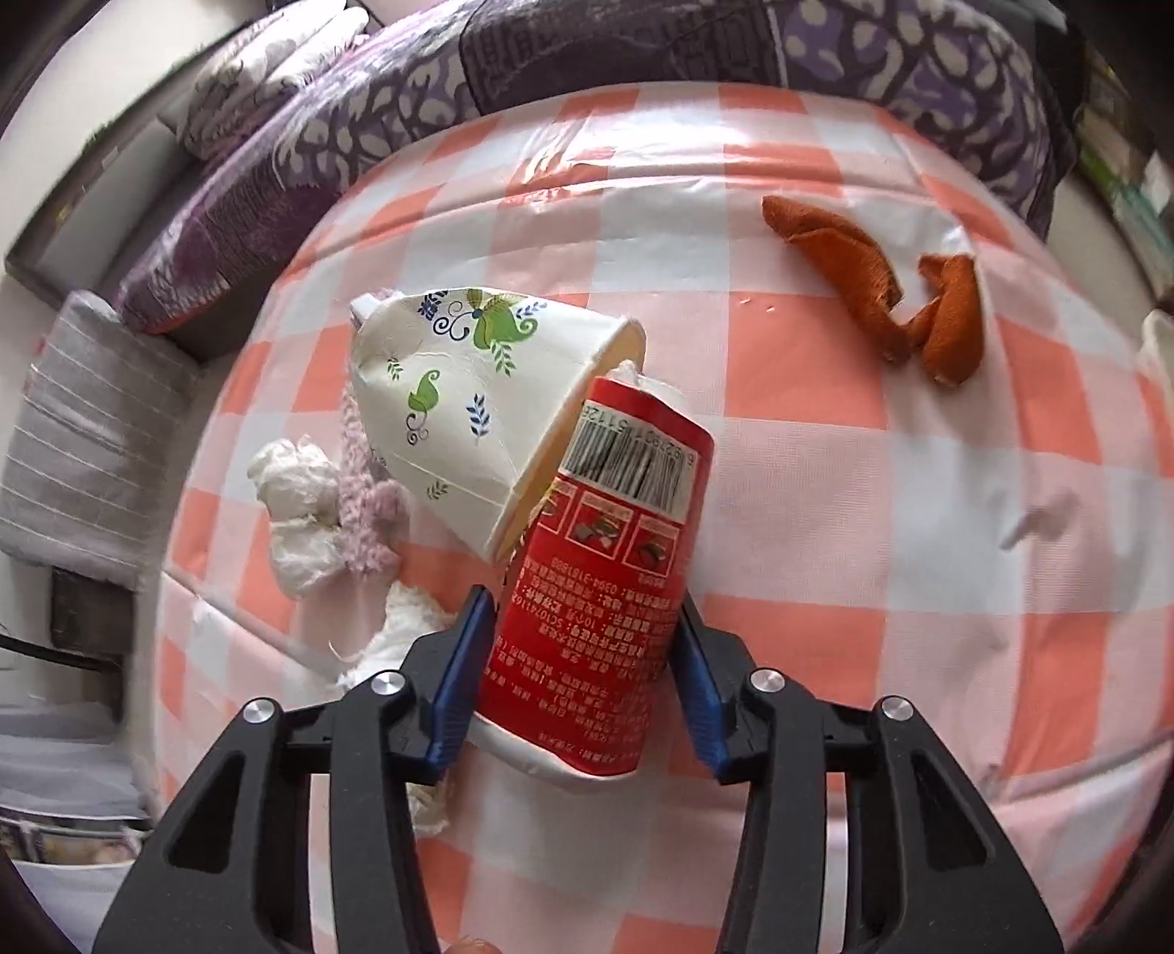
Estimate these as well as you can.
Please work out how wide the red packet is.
3.7 cm wide.

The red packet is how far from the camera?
8.8 cm from the camera.

